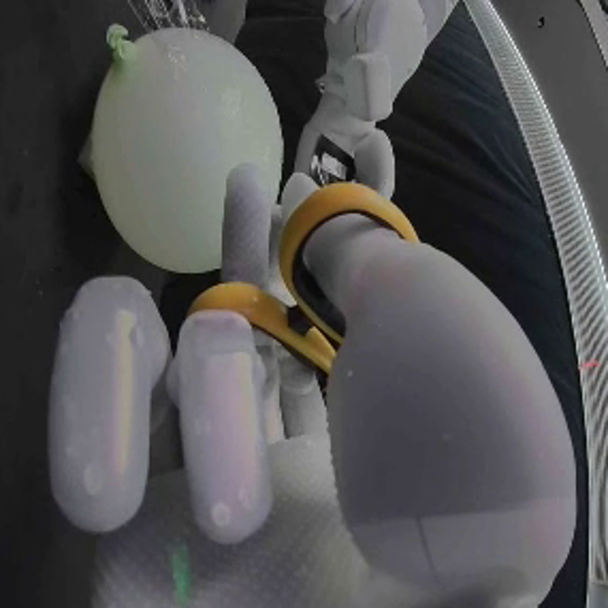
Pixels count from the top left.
Is point 510,282 at less than 0.6 m from the camera?
(1) No (2) Yes
=> 1
Is point 583,195 at less than 2 m from the camera?
(1) Yes (2) No
=> 1
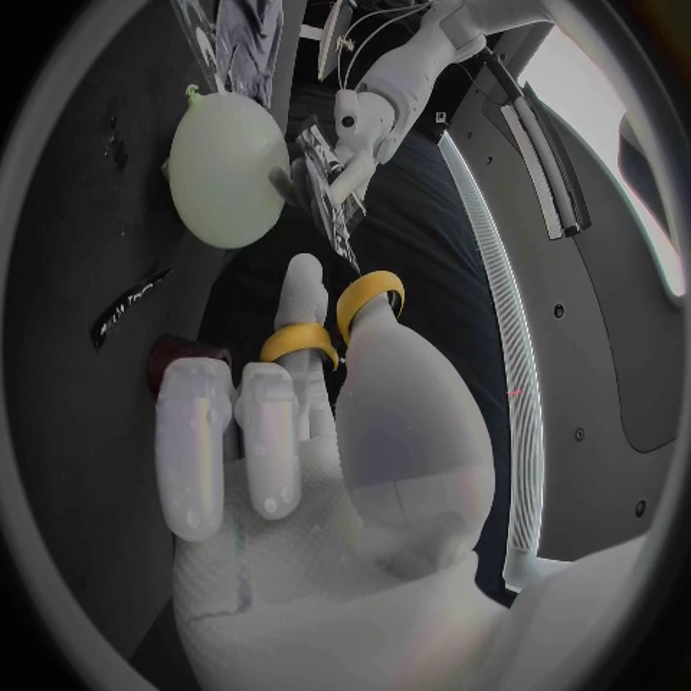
Is point 471,369 at less than 0.8 m from the camera?
(1) No (2) Yes
=> 1
Is point 385,170 at less than 3 m from the camera?
(1) Yes (2) No
=> 1
